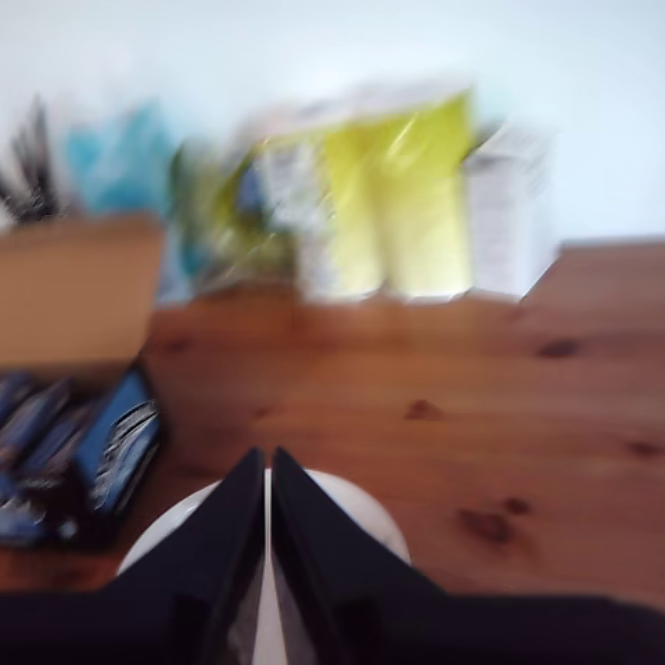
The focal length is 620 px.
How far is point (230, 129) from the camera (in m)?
0.76
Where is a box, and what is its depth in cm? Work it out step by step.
Position in the image: (514, 241)
Edges: (502, 128), (519, 299)
Span in pixels = √((519 - 502)² + (299 - 128)²) = 172 px
Actual span ≈ 17.0 cm
Depth = focal length · actual span / span in pixels = 620 · 17.0 / 172 = 61.3 cm
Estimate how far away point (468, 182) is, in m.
0.60
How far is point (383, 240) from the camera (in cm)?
67.9
